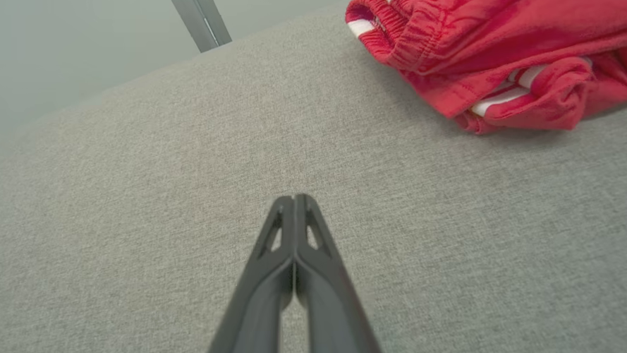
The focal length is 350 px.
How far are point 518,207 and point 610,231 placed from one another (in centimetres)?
3.5

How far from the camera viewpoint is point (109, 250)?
21.1 centimetres

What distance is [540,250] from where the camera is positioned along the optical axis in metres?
0.156

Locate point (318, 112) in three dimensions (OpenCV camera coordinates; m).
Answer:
(0.003, -0.045, 0.245)

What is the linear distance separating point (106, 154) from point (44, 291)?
12.5 cm

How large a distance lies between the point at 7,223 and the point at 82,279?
0.430 feet

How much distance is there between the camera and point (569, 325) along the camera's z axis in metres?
0.137

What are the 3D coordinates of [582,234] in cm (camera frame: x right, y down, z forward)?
(11.6, 2.5, 15.6)

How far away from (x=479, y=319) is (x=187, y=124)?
241mm

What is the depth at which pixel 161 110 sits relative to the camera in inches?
12.19

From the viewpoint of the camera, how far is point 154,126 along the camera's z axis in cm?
29.5

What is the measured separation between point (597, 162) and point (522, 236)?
57mm

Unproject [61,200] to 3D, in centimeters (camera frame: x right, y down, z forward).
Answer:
(-20.7, 2.0, 26.3)

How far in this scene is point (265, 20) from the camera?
26.20 inches

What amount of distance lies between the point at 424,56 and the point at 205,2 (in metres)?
0.573

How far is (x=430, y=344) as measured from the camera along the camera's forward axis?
0.143m

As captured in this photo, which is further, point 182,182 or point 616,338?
point 182,182

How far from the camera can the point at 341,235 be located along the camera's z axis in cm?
18.0

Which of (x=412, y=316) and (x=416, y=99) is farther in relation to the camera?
(x=416, y=99)

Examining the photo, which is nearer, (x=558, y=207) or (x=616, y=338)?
(x=616, y=338)

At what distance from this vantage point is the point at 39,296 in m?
0.202

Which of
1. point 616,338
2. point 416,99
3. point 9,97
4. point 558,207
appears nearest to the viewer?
point 616,338

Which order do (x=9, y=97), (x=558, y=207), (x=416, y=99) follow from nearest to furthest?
(x=558, y=207) → (x=416, y=99) → (x=9, y=97)
